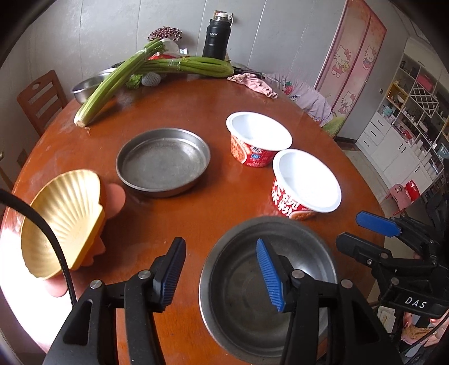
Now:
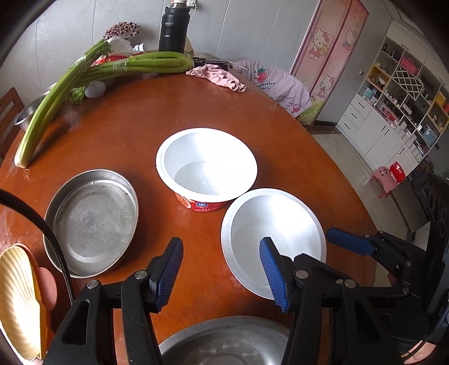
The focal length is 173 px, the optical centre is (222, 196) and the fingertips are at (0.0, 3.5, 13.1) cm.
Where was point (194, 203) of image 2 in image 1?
[250, 155]
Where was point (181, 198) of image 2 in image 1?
[240, 151]
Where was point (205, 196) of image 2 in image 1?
[262, 145]
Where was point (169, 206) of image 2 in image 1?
[224, 163]
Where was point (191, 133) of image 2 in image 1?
[245, 114]
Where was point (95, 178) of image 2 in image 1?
[166, 136]
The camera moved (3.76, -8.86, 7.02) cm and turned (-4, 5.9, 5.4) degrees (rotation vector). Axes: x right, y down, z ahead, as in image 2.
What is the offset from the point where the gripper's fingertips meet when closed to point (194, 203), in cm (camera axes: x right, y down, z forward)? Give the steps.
In image 1: (250, 155)
Lens distortion: small
Corrected for the turn = (250, 155) rotated by (4, -5.9, -5.4) degrees = (228, 141)
Parallax in y = 141 - 203 = -62 px
Pixels from centre = 141 - 196 = -55 px
Depth = (focal length * move down - pixels from centre * move ahead) / parallax = (173 * (-8.86) - (-55) * 7.02) / (-62) = (-1532.78 - (-386.1)) / (-62) = -1146.68 / (-62) = 18.5 cm
Right of the camera = (x - centre x) * depth / focal length = (194 - 222) * 18.5 / 173 = -3.0 cm
Down from the camera = (y - centre y) * depth / focal length = (203 - 196) * 18.5 / 173 = 0.7 cm
Offset = (right, down, depth) - fingertips = (-3.0, 0.7, 18.5) - (0.0, 3.5, 13.1) = (-3.0, -2.8, 5.4) cm
Would the fingertips close on that exact spot? no
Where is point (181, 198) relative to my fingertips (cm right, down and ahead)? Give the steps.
In image 1: (240, 151)
Lens distortion: small
Corrected for the turn = (240, 151) rotated by (4, -5.9, -5.4) degrees = (217, 137)
Parallax in y = 137 - 198 = -61 px
Pixels from centre = 137 - 196 = -59 px
Depth = (focal length * move down - pixels from centre * move ahead) / parallax = (173 * (-8.86) - (-59) * 7.02) / (-61) = (-1532.78 - (-414.18)) / (-61) = -1118.6 / (-61) = 18.3 cm
Right of the camera = (x - centre x) * depth / focal length = (181 - 222) * 18.3 / 173 = -4.3 cm
Down from the camera = (y - centre y) * depth / focal length = (198 - 196) * 18.3 / 173 = 0.2 cm
Offset = (right, down, depth) - fingertips = (-4.3, 0.2, 18.3) - (0.0, 3.5, 13.1) = (-4.3, -3.3, 5.2) cm
Would the fingertips close on that exact spot? no
